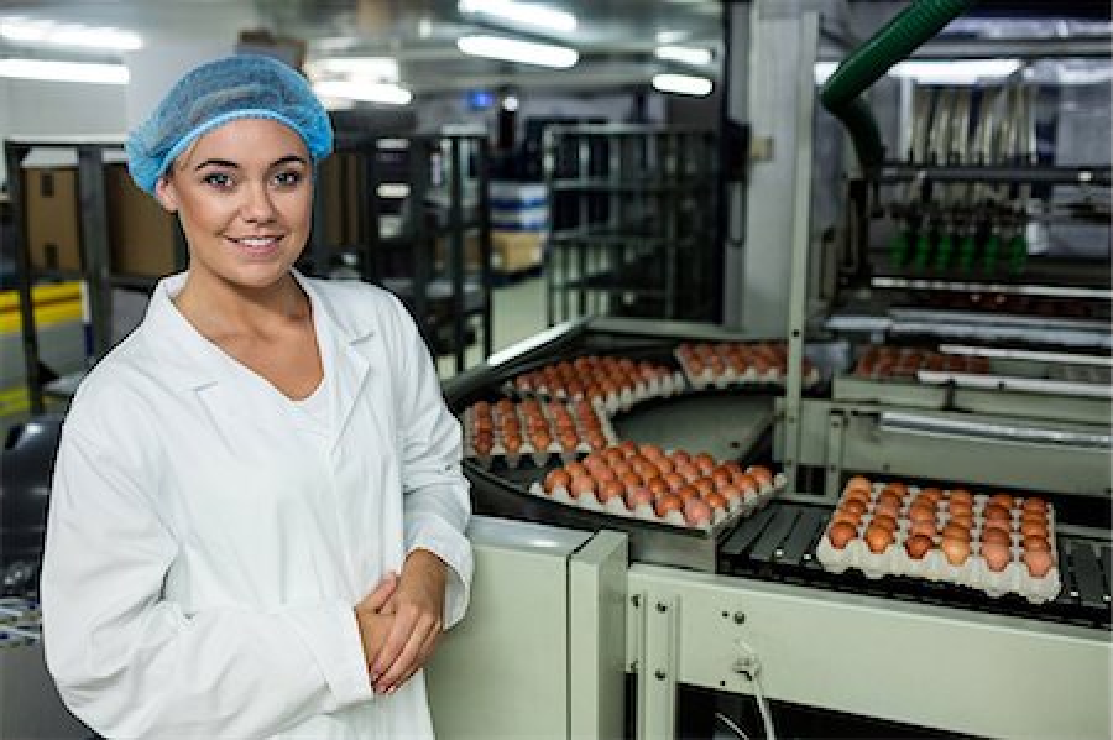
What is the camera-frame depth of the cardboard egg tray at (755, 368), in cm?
270.7
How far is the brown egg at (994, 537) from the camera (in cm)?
151.4
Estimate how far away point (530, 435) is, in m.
2.02
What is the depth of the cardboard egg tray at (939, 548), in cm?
144.6
